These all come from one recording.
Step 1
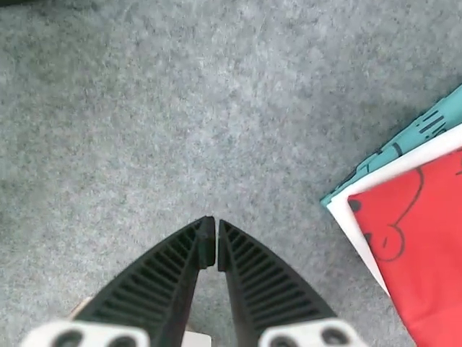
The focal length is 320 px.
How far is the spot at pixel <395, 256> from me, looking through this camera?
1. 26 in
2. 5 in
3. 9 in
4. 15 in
3
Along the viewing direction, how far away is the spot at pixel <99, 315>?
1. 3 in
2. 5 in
1
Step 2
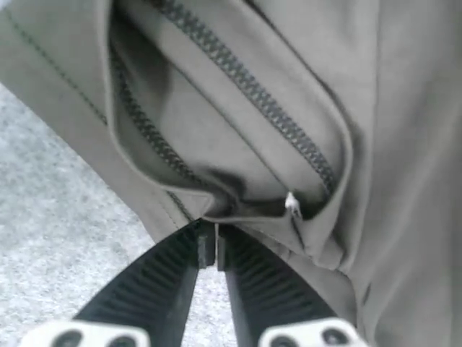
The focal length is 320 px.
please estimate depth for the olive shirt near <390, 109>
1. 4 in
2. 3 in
1
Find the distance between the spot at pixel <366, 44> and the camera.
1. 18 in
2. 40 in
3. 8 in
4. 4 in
4
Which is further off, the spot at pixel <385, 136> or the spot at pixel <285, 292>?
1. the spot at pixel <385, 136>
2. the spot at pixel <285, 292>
1
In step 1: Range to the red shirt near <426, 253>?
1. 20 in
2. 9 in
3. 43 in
2
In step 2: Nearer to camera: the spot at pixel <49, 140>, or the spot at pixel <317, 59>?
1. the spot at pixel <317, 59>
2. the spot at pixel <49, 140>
1
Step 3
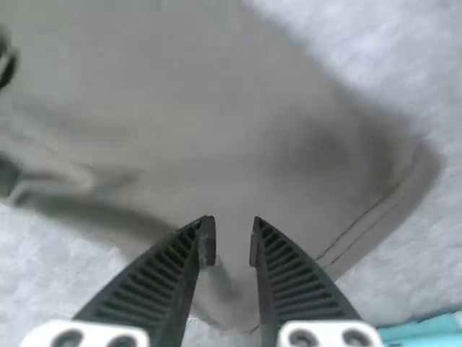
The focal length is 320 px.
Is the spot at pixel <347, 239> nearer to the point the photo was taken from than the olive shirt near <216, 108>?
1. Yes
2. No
2
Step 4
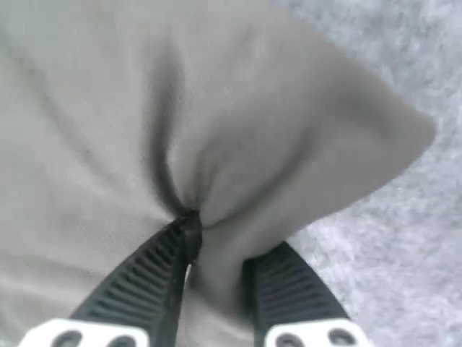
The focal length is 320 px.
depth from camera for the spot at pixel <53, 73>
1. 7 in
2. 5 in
2
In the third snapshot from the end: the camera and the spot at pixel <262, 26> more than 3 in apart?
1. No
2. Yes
2
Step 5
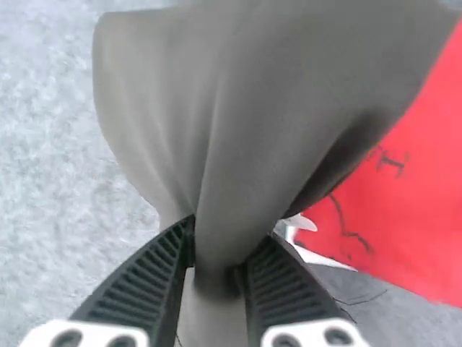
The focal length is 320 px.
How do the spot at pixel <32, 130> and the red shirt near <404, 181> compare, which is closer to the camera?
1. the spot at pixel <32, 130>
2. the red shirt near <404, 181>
2
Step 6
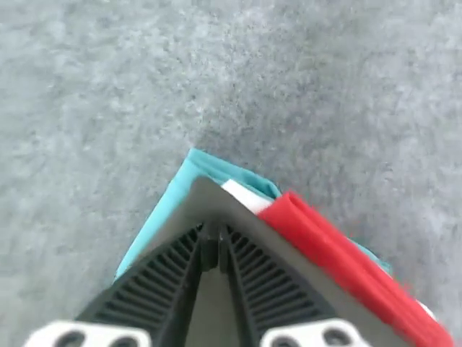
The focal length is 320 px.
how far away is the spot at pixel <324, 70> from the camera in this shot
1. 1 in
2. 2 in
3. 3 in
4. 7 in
4
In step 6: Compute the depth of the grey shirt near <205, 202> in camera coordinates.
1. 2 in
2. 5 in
2
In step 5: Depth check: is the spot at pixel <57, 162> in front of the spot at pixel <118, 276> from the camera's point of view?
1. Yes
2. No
2
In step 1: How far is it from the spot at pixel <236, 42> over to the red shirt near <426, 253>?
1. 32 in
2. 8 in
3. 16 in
2
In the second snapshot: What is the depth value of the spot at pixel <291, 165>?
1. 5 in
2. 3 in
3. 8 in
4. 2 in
1
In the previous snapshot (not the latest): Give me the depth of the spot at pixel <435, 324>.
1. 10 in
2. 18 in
1
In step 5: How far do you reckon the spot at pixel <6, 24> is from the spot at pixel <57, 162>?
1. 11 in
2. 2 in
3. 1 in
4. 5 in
4
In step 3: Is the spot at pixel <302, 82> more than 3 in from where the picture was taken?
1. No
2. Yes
2
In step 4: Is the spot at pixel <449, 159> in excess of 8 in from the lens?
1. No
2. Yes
1
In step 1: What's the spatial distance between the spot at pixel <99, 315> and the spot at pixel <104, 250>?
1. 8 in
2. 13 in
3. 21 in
1
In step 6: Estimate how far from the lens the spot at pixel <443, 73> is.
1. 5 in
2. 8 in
2
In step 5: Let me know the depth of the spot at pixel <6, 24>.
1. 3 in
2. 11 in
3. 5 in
2
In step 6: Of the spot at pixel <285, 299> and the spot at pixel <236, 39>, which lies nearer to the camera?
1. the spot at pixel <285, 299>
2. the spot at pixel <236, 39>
1
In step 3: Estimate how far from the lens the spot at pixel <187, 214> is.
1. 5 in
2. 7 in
2
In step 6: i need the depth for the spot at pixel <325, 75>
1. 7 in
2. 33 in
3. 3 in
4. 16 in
1
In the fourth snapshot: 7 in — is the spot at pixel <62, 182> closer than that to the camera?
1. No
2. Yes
2
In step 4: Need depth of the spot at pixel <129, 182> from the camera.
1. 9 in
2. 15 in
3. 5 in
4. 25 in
3
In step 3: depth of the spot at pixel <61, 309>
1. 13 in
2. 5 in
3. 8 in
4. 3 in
3
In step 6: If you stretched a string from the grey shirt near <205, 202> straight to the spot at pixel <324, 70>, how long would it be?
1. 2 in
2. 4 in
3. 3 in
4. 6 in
2
